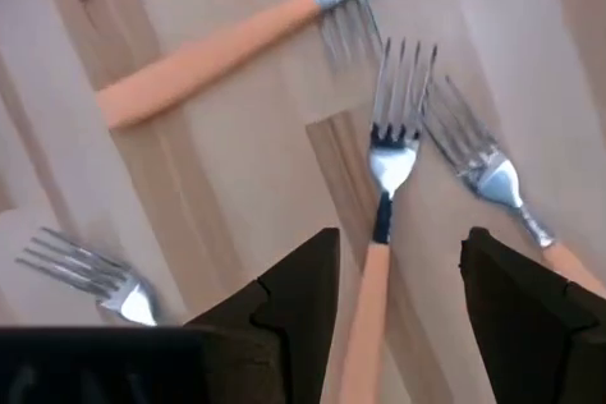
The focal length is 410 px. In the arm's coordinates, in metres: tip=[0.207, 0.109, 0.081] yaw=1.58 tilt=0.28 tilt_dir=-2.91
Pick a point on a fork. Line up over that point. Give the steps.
Fork: pixel (102, 276)
Going straight down, the gripper lands at: (392, 197)
Error right in the picture ≈ -0.148 m
Error up in the picture ≈ -0.042 m
Picture right, in the arm's axes = (cos(yaw), sin(yaw)) = (cos(1.58), sin(1.58)) = (-0.009, 1.000)
Picture up, in the arm's axes = (-sin(yaw), cos(yaw)) = (-1.000, -0.009)
Move = error right × picture right + error up × picture up = -0.148 × (-0.009, 1.000) + (-0.042) × (-1.000, -0.009) = (0.043, -0.148) m
New position = tip + move = (0.207, 0.109) + (0.043, -0.148) = (0.250, -0.039) m
Length of the move = √(0.043² + (-0.148)²) = 0.154 m
Lined up before moving (within 0.02 m)? 0.154 ≥ 0.02, so no
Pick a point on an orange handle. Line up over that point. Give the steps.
Orange handle: pixel (170, 78)
Going straight down, the gripper lands at: (392, 197)
Error right in the picture ≈ -0.106 m
Error up in the picture ≈ 0.057 m
Picture right, in the arm's axes = (cos(yaw), sin(yaw)) = (cos(1.58), sin(1.58)) = (-0.009, 1.000)
Picture up, in the arm's axes = (-sin(yaw), cos(yaw)) = (-1.000, -0.009)
Move = error right × picture right + error up × picture up = -0.106 × (-0.009, 1.000) + 0.057 × (-1.000, -0.009) = (-0.056, -0.107) m
New position = tip + move = (0.207, 0.109) + (-0.056, -0.107) = (0.151, 0.002) m
Length of the move = √((-0.056)² + (-0.107)²) = 0.121 m
Lined up before moving (within 0.02 m)? 0.121 ≥ 0.02, so no
